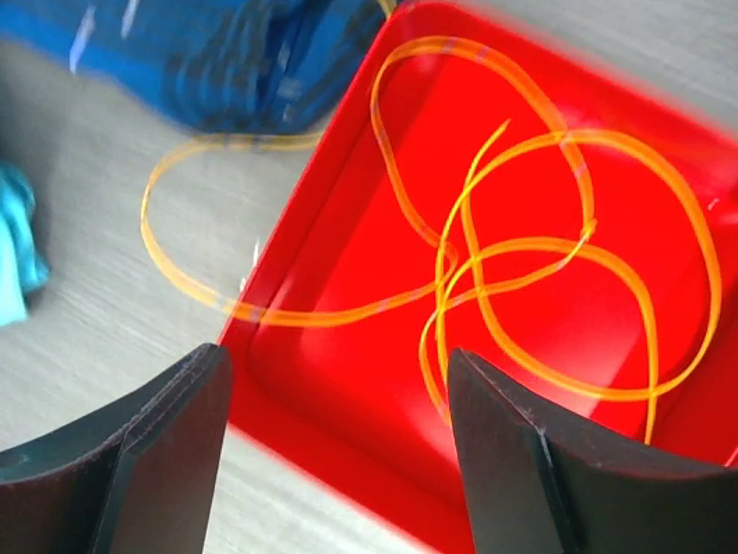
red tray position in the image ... (x=321, y=445)
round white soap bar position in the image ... can't see any round white soap bar
